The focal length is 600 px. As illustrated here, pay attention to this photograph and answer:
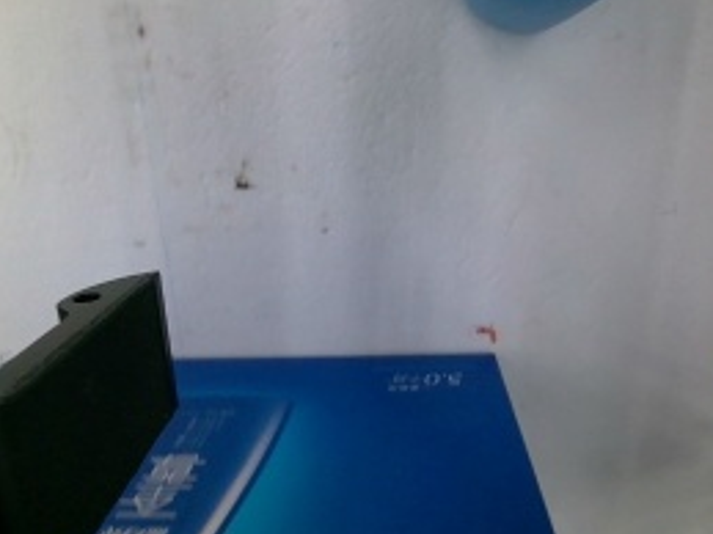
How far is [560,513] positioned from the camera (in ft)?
1.03

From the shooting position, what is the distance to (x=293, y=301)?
29.4 centimetres

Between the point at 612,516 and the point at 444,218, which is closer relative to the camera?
the point at 444,218

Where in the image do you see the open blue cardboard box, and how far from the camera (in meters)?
(370, 502), 0.189 meters

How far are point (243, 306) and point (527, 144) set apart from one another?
15.5 cm

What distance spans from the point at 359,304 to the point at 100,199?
0.13m

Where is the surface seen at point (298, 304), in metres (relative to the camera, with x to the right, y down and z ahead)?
(-0.027, 0.018, 0.294)

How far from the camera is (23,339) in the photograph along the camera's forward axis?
311 mm

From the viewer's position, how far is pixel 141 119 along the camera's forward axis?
0.909 ft

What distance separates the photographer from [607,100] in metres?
0.26

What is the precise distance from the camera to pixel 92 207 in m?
0.29

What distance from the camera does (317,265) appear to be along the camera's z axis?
0.947 ft

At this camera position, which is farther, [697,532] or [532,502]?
[697,532]

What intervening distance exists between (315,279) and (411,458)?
0.11 meters

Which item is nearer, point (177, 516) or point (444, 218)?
point (177, 516)

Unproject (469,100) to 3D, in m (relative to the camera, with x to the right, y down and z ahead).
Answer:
(0.050, -0.074, 0.263)

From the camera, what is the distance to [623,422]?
29.8 centimetres

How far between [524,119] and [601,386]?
14.0 centimetres
